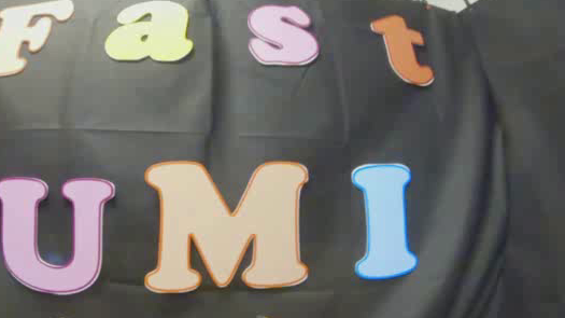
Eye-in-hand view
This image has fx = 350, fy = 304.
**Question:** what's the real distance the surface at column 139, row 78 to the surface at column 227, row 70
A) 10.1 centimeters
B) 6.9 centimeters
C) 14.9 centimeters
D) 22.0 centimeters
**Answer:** D)

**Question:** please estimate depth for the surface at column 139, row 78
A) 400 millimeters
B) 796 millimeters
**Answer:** B)

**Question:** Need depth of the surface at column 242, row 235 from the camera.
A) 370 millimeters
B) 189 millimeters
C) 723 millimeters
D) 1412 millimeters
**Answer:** C)

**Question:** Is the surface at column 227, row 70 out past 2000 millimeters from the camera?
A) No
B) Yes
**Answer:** A)

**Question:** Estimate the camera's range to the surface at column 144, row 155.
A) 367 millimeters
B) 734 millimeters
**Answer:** B)

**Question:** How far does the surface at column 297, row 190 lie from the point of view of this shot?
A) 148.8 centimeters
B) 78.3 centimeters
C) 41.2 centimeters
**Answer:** B)

